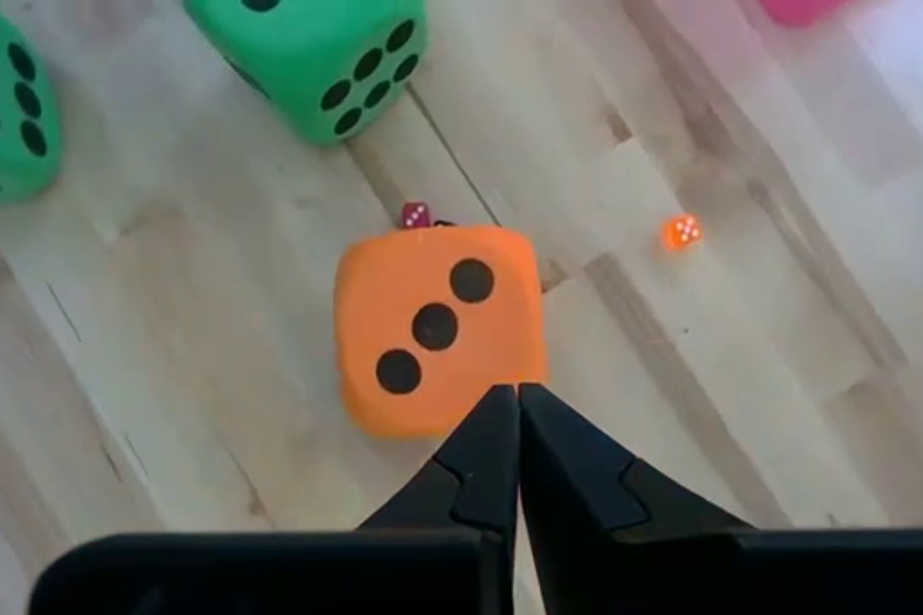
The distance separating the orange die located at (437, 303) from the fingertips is 11 cm.
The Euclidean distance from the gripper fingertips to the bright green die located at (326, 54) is 18 cm.
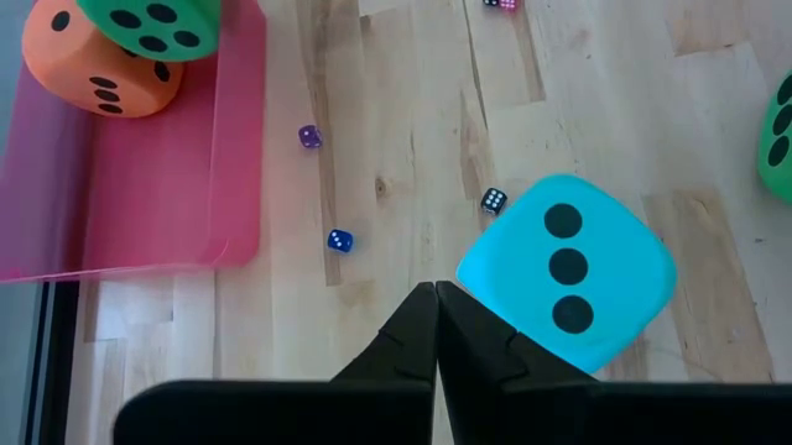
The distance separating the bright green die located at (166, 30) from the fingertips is 29 cm.
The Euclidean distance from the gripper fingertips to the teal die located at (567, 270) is 10 cm.
